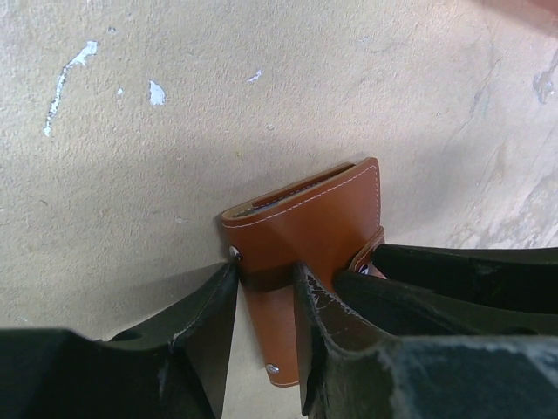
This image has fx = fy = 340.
(1) Could you tell me how far to the left or right the wallet near 318,222 is from the fingers?
Solution: 1 inch to the right.
